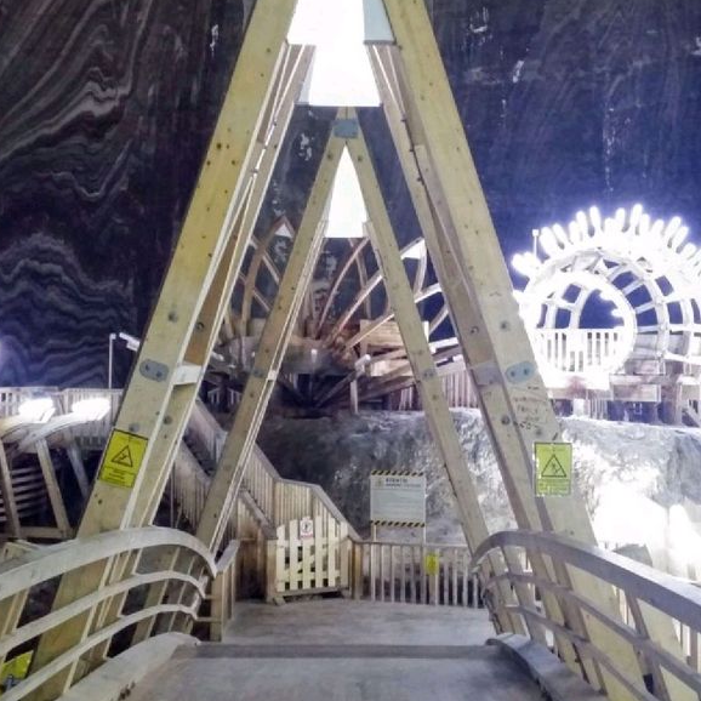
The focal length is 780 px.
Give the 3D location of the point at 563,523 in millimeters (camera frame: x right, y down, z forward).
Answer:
(1160, 942, 4238)

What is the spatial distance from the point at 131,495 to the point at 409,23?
3.00 metres

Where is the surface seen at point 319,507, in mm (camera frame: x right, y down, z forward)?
(-541, 2746, 13598)

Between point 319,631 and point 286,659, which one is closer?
point 286,659

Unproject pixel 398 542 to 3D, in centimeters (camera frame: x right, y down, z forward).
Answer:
(84, 337, 1366)

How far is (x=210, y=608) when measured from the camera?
11.0 m

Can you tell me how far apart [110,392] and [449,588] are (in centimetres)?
807

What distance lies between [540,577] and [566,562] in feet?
2.86

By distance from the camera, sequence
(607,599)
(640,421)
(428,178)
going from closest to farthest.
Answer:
(607,599) < (428,178) < (640,421)

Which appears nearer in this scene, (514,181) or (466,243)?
(466,243)

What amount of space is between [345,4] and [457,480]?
493cm

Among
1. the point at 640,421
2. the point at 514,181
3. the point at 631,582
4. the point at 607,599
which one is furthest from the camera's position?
the point at 514,181

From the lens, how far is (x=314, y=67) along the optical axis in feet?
25.9

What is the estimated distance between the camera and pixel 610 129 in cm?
2301

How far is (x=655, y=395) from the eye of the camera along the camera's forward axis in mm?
16672

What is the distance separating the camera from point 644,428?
15928mm

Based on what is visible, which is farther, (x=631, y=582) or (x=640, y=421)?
(x=640, y=421)

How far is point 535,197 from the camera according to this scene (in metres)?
23.8

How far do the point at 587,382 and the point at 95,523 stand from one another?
44.9 feet

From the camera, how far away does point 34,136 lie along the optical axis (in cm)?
2147

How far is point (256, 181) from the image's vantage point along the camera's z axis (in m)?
6.58

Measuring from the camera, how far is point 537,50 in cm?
2303

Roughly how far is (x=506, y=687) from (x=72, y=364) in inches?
812
